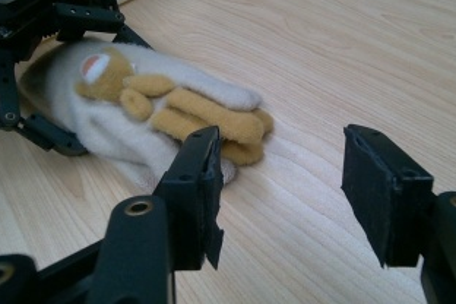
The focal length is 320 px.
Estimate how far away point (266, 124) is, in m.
0.218
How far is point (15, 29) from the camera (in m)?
0.200
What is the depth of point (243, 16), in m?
0.326
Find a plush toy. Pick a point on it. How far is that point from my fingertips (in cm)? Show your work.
Where the fingertips would meet: pixel (281, 147), depth ≈ 11.2 cm
Plush toy: pixel (129, 97), depth ≈ 20.3 cm
Forward = object depth - fingertip depth = 20.3 - 11.2 = 9.1 cm
Right of the fingertips ≈ -9.0 cm
Down from the fingertips ≈ -2.6 cm
Straight-line distance = √(forward² + right² + down²) = √(9.1² + (-9.0)² + (-2.6)²) = 13.1 cm
